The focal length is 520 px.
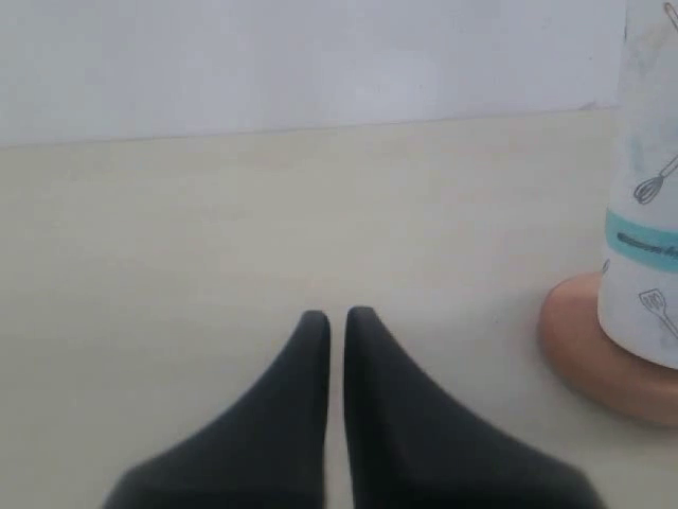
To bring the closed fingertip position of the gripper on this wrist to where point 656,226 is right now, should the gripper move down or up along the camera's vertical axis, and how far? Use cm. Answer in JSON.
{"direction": "up", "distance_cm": 3.4}

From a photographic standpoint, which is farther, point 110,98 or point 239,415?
point 110,98

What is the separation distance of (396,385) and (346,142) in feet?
1.790

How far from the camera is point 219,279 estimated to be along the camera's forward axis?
41.0 cm

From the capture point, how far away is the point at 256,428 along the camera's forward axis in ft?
0.224

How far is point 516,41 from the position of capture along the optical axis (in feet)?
1.985

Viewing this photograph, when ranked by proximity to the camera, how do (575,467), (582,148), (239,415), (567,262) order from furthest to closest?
(582,148) > (567,262) > (575,467) > (239,415)

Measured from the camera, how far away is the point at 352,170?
21.76 inches

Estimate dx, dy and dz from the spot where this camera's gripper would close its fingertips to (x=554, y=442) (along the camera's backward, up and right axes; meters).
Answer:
(-0.161, -0.081, 0.114)

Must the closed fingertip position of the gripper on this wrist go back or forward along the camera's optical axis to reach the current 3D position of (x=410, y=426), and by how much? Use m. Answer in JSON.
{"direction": "back", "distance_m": 0.051}

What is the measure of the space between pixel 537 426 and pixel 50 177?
53.3cm

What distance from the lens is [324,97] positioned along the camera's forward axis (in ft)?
2.061

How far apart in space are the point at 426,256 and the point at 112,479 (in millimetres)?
263

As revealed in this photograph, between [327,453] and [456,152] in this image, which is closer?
[327,453]

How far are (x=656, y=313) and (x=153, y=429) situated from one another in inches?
11.02

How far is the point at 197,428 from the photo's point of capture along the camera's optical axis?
0.299 metres

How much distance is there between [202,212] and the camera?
49.6 centimetres

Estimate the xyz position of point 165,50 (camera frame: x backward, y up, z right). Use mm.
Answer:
(-588, 202, -191)

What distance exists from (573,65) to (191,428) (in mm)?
578

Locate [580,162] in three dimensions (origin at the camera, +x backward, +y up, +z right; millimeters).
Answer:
(-543, 70, 251)

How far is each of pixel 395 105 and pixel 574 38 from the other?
21.6cm

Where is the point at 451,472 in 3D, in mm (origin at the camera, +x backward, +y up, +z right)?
(-56, -26, 12)

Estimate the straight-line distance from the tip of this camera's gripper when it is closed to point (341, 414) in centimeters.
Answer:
18.8

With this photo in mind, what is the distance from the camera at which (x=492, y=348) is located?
0.337m

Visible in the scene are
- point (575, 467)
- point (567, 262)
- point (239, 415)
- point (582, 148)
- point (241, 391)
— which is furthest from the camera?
point (582, 148)

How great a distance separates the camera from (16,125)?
0.631 m
